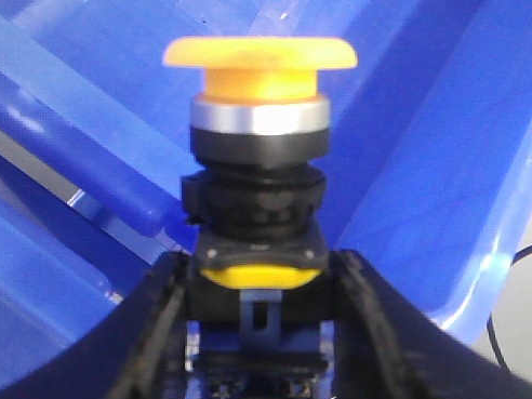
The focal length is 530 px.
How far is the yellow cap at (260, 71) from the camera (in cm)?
8.8
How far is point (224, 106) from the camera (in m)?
0.094
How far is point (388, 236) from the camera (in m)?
0.283
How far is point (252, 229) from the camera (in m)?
0.099
